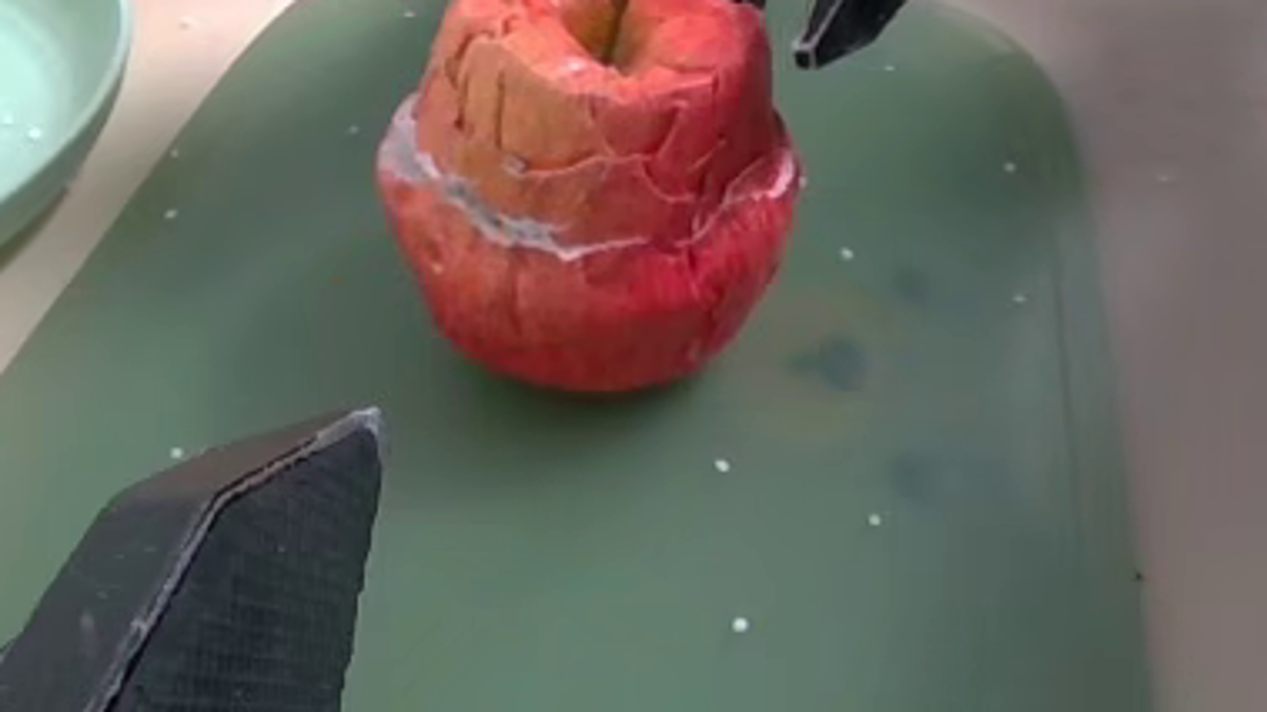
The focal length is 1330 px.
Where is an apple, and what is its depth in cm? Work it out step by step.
Pixel: (596, 168)
Edges: (420, 87), (781, 262)
Size in the image = √((781 − 420)² + (262 − 87)²) = 401 px
Actual size ≈ 6.7 cm
Distance from the camera = focal length × actual size ÷ size in the image = 1330 × 6.7 ÷ 401 = 22.2 cm
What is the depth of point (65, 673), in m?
0.063
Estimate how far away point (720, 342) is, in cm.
23.7
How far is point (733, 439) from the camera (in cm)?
24.2
